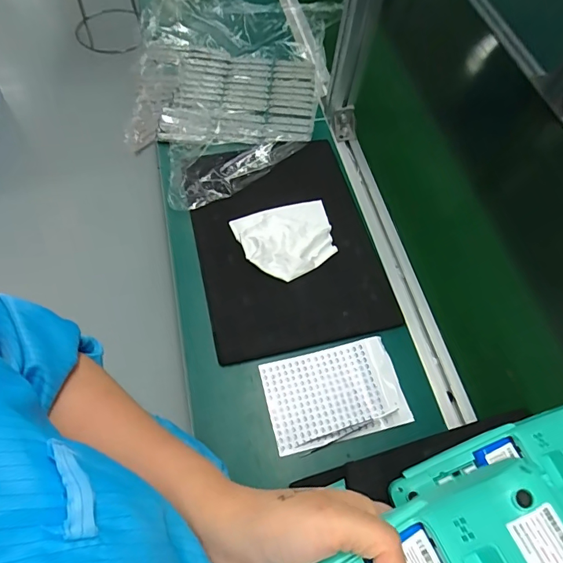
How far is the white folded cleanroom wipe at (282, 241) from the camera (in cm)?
61.3
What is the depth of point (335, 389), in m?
0.52
